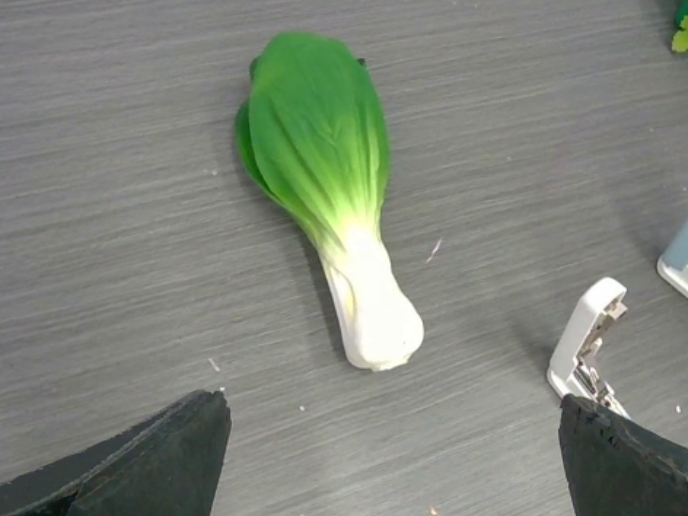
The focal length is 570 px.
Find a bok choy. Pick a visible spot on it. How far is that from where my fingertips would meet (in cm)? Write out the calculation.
Where the fingertips would meet: at (392, 405), depth ≈ 14.9 cm
Bok choy: at (311, 131), depth ≈ 37.8 cm
Ahead = object depth - fingertip depth = 37.8 - 14.9 = 22.9 cm
Right of the fingertips ≈ -5.9 cm
Down from the fingertips ≈ -15.3 cm
Distance = √(ahead² + right² + down²) = √(22.9² + (-5.9)² + (-15.3)²) = 28.2 cm
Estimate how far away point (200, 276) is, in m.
0.405
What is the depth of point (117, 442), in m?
0.105
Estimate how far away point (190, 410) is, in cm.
12.5
